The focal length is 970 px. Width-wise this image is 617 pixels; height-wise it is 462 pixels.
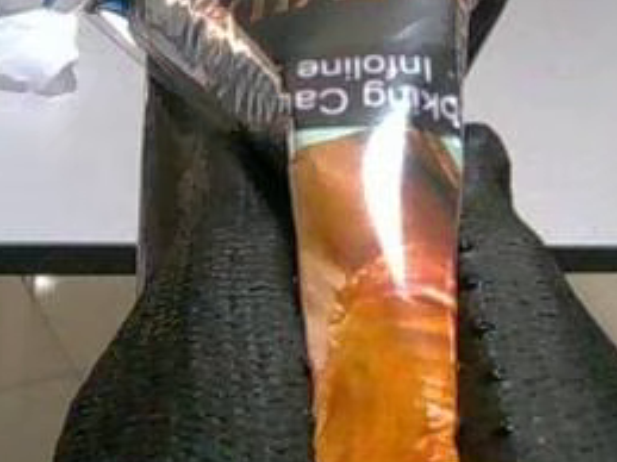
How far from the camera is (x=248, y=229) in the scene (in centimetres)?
7.4

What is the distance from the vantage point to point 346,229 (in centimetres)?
7.0

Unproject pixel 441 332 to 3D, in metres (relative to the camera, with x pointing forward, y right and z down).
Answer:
(0.066, 0.009, 0.007)

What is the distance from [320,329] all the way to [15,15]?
0.50 m

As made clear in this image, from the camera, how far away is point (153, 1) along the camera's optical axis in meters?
0.10

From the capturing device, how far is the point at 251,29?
8.5 cm

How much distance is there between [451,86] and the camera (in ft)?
0.25

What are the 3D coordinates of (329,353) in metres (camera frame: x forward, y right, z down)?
(0.067, 0.001, 0.008)

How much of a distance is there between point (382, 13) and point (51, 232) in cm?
35.0

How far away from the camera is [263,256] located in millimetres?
71

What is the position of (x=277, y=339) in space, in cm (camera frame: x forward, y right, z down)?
(6.4, -0.2, 0.7)

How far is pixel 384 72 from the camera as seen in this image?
7.6 cm

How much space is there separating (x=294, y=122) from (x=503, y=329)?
0.02 metres

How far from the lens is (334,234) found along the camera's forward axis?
70 millimetres

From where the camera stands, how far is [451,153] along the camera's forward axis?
0.07 meters

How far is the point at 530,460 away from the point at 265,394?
0.052 feet
